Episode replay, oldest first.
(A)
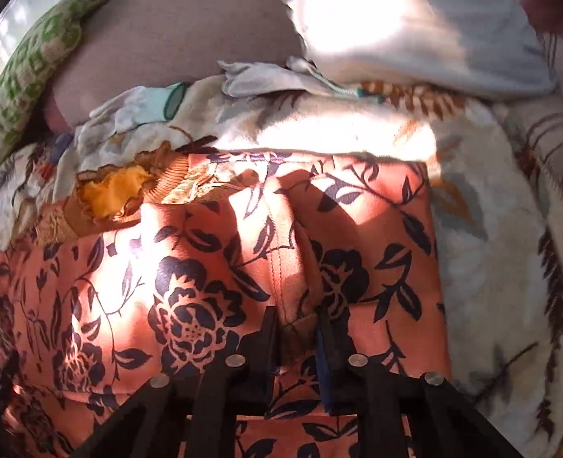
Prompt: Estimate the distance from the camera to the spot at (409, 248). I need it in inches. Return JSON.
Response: {"value_in": 5.5}

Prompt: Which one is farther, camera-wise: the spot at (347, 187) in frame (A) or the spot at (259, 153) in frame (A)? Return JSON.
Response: {"value": "spot at (259, 153) in frame (A)"}

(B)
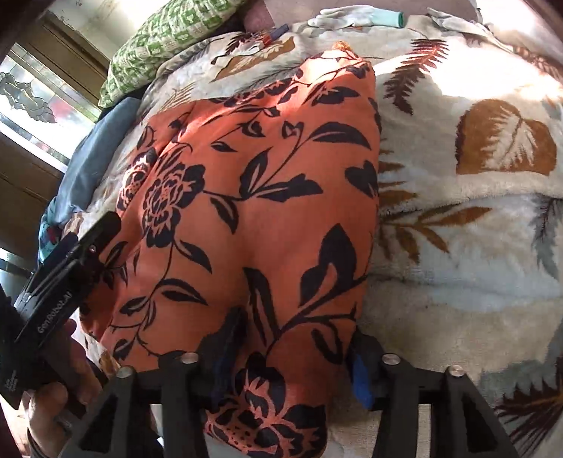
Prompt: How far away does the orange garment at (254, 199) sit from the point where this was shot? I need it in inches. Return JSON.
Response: {"value_in": 4.8}

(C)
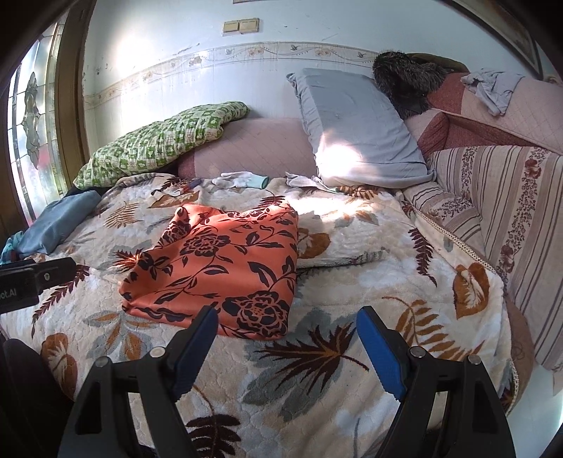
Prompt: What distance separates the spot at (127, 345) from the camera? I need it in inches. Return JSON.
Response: {"value_in": 8.1}

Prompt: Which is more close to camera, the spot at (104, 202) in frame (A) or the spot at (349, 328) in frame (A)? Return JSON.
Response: {"value": "spot at (349, 328) in frame (A)"}

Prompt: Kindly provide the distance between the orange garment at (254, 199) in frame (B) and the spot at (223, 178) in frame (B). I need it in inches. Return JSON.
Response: {"value_in": 1.2}

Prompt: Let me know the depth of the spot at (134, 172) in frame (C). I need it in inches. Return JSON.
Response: {"value_in": 24.3}

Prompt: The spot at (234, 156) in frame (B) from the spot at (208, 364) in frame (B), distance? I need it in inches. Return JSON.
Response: {"value_in": 4.8}

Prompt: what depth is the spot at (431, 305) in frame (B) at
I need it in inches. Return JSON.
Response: {"value_in": 4.1}

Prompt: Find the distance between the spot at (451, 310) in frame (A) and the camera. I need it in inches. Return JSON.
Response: {"value_in": 5.4}

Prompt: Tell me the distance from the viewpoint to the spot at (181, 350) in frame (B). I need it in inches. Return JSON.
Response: {"value_in": 4.2}

